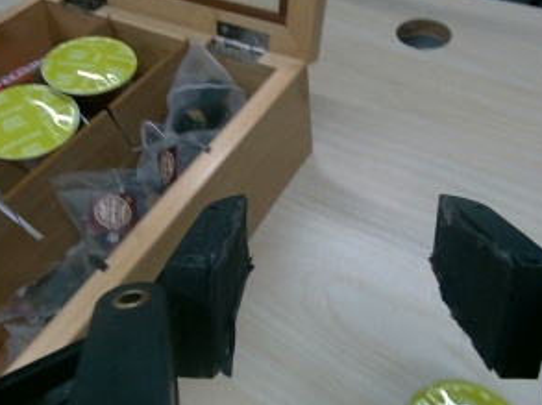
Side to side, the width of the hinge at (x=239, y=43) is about 18 millimeters.
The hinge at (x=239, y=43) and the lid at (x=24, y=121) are 128 millimeters apart.
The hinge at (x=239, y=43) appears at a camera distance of 245 millimeters.
